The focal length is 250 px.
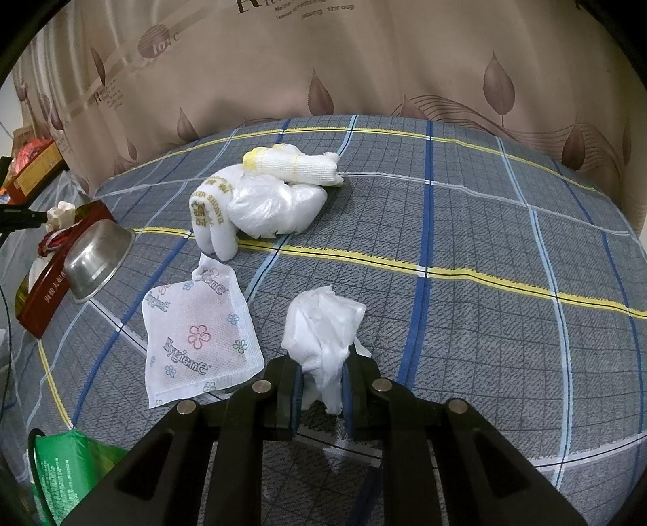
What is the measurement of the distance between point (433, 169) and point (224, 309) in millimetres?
230

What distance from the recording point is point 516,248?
146mm

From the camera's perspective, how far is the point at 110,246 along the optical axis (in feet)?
0.69

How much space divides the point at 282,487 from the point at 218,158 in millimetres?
404

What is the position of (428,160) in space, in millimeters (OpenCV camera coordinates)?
(117, -126, 235)

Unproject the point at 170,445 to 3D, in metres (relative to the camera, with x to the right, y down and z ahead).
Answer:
(-0.042, 0.047, 0.047)

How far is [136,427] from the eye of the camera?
0.10 meters

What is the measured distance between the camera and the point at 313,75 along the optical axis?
0.28 m

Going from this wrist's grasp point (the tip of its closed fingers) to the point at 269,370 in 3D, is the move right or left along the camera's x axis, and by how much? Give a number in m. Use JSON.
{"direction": "left", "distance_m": 0.020}

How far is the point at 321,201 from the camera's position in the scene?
0.18 meters

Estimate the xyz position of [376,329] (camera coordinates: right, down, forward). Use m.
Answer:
(0.029, 0.029, 0.128)

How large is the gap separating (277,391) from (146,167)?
0.62 metres

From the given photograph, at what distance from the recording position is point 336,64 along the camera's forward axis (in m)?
0.25

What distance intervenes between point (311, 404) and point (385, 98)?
1.203 ft

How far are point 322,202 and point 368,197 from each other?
0.150 ft

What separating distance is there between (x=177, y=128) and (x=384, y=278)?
20.58 inches

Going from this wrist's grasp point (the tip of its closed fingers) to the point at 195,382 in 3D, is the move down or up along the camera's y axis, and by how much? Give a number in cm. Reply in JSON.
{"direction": "down", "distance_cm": 2.2}

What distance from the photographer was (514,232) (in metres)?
0.16

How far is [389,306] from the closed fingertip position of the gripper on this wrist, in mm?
42

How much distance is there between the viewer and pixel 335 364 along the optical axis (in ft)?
0.31

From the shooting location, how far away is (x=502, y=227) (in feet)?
0.53

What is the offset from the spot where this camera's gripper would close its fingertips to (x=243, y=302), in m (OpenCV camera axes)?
(-0.048, -0.020, 0.012)

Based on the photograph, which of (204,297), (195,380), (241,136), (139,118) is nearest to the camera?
(195,380)

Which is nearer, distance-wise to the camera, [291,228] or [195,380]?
[195,380]

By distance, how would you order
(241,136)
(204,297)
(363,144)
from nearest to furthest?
(204,297) → (363,144) → (241,136)

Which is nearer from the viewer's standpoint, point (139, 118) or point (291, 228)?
point (291, 228)

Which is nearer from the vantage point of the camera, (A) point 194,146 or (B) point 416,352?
(B) point 416,352
